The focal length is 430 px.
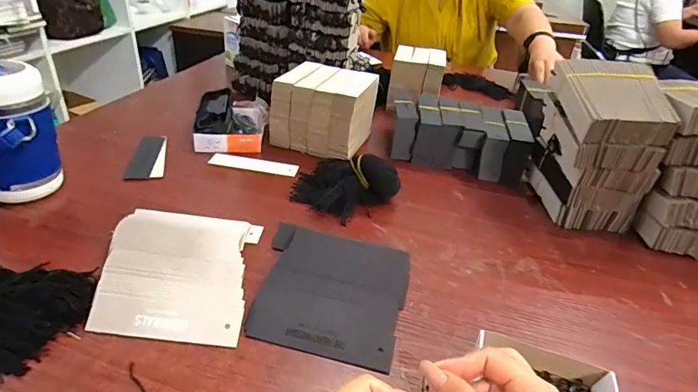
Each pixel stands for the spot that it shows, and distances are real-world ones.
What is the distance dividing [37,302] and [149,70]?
225.4 cm

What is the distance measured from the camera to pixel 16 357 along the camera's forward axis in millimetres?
327

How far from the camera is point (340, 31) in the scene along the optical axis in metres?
0.760

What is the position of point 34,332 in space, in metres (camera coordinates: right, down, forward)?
(-0.250, 0.108, 0.340)

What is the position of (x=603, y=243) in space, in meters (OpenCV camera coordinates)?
(0.324, 0.060, 0.546)

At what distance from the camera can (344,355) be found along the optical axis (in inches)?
14.11

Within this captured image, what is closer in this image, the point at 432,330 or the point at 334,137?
the point at 432,330

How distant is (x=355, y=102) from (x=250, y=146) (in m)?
0.173

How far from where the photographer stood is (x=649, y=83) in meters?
0.513

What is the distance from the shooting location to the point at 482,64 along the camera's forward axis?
4.732 feet

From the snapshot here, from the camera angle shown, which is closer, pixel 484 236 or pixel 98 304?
pixel 98 304

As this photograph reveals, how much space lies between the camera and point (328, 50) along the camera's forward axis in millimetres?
769

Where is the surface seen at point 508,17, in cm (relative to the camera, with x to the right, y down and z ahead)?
(47.6, -53.1, 128.0)

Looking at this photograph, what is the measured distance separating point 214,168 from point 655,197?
0.588 metres

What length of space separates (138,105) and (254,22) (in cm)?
26.2

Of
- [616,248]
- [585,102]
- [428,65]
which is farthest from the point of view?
[428,65]

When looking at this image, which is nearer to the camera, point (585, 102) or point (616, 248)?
point (585, 102)

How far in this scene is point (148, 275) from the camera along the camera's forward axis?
39.2 centimetres

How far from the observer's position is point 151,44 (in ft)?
7.358

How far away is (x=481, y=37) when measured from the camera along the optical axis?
1.393 m

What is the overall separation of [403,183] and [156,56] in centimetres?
215.3

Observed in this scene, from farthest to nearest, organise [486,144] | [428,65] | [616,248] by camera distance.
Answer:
[428,65]
[486,144]
[616,248]

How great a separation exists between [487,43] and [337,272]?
1.241m
